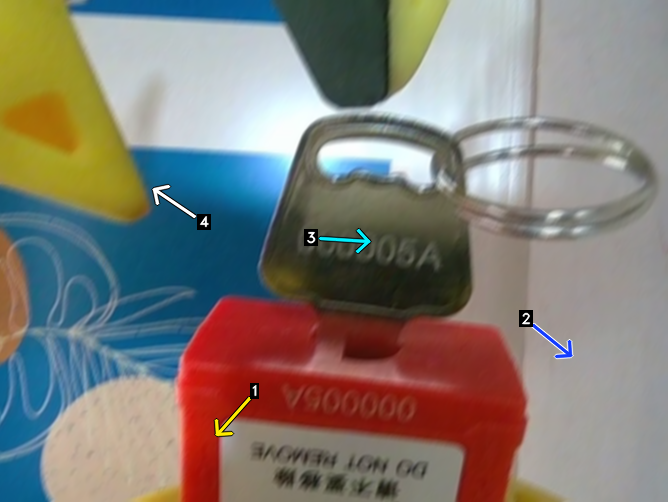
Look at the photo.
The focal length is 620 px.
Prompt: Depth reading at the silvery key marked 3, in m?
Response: 0.077

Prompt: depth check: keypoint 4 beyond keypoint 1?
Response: yes

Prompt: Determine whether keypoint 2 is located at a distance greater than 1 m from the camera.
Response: no

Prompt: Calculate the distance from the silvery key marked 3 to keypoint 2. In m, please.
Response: 0.417

